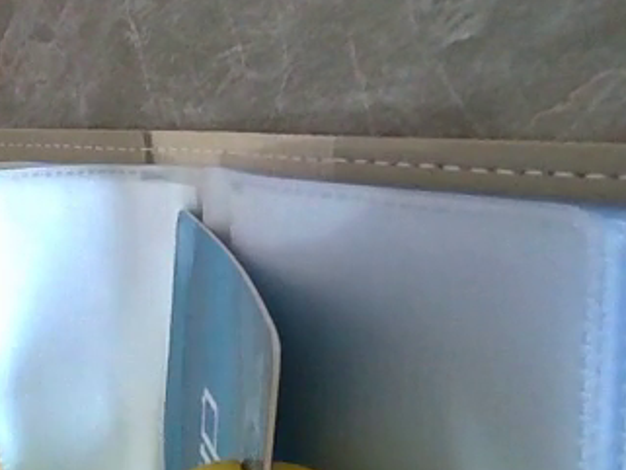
Going by depth from the camera, is pixel (x=465, y=65) the nearer one relative to pixel (x=45, y=102)?
[1] No
[2] Yes

[2] Yes

Along the viewing direction, how far away is pixel (x=277, y=318)?
[1] 22 centimeters
[2] 11 centimeters

[2] 11 centimeters

Depth reading at pixel (x=84, y=14)?
[1] 29 centimeters
[2] 14 centimeters

[2] 14 centimeters

Find the distance between pixel (x=84, y=455) and the camera.
[1] 10 centimeters
[2] 15 centimeters

[2] 15 centimeters

Pixel (x=529, y=135): less than 10 centimeters from camera?
[1] No
[2] Yes

[2] Yes

How far apart are pixel (x=45, y=102) and pixel (x=277, y=318) in real space, point to point?
[1] 33 centimeters
[2] 8 centimeters
[3] 16 centimeters

[2] 8 centimeters

Estimate the camera's range to pixel (x=615, y=223).
[1] 7 centimeters
[2] 14 centimeters

[1] 7 centimeters

